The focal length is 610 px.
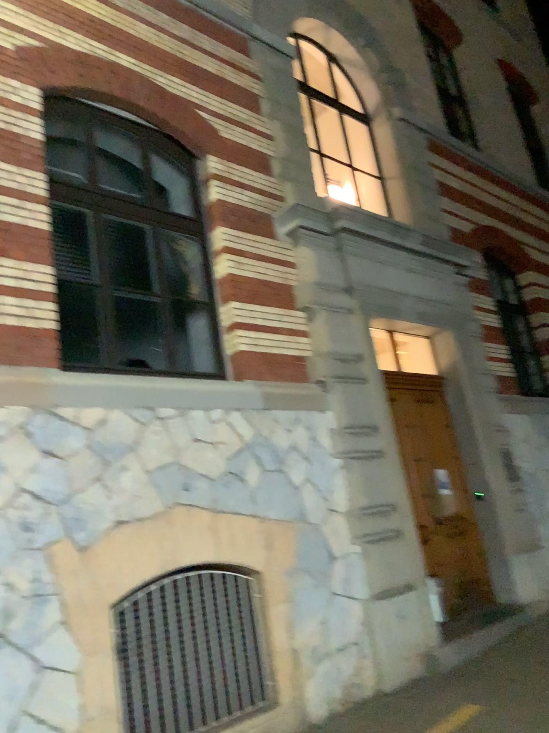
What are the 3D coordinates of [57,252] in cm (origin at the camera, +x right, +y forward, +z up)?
(-160, 453, 79)

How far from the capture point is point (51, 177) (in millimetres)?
4656

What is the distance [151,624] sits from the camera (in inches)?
165

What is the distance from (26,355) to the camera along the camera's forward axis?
13.6 ft

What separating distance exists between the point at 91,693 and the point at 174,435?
177 cm

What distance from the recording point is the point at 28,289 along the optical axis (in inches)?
170

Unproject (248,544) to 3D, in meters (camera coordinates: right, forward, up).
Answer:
(-0.19, 4.80, -1.45)

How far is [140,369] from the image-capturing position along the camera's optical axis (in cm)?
476

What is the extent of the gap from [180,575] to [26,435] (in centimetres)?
150

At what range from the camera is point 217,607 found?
179 inches

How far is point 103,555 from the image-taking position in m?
3.98

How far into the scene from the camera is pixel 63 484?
3.95 meters

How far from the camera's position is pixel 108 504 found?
4.12 m

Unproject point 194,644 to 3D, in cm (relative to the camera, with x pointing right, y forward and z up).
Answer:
(-56, 431, -201)
